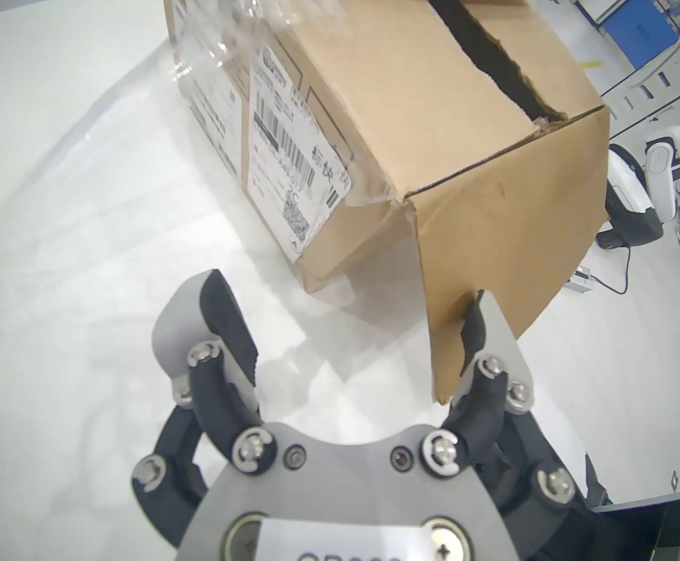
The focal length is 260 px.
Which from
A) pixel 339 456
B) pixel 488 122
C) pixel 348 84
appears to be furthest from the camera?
pixel 488 122

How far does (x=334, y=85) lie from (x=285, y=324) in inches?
6.97

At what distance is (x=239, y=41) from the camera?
11.7cm

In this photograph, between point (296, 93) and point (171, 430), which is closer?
point (171, 430)

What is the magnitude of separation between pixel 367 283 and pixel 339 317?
47mm

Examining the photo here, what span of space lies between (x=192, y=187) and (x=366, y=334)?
207 mm

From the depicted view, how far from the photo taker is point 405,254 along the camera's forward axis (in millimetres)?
288

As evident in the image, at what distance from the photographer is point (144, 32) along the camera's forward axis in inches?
9.24

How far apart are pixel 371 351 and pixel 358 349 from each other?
0.044 ft

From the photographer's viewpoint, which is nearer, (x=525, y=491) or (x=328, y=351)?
(x=525, y=491)

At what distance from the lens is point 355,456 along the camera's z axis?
0.060m

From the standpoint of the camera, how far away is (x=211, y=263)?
8.24 inches

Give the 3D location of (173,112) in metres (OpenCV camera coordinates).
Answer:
(-0.164, -0.158, 0.228)

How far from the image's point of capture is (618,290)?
1.687 metres

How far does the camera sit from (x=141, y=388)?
0.562ft

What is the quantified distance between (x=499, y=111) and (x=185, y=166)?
242mm

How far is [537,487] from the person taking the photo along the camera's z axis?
0.061 metres

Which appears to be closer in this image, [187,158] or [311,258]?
[311,258]

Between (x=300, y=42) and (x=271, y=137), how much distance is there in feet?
0.184

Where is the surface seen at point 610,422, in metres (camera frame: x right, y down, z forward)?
(1.541, 0.835, 1.338)

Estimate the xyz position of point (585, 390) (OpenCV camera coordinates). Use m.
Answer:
(1.313, 0.608, 1.312)

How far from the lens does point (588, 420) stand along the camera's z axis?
4.164 ft

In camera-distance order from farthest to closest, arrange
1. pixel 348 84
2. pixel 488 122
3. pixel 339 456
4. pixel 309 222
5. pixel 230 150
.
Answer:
pixel 230 150, pixel 309 222, pixel 488 122, pixel 348 84, pixel 339 456
